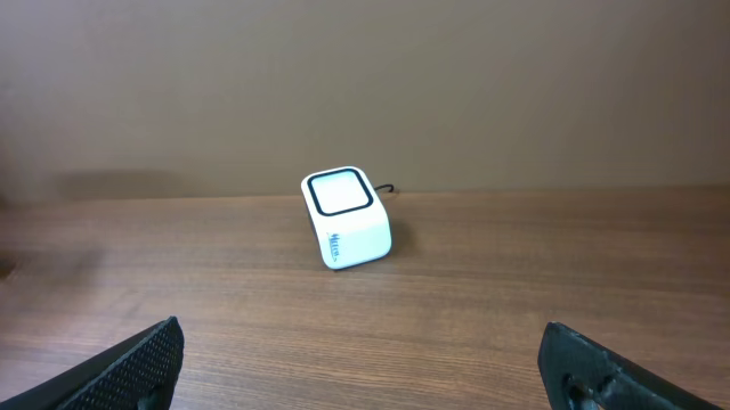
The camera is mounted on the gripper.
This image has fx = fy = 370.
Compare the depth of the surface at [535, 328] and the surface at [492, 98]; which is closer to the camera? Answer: the surface at [535, 328]
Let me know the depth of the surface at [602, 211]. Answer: 49.9 centimeters
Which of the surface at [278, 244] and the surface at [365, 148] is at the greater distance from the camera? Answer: the surface at [365, 148]
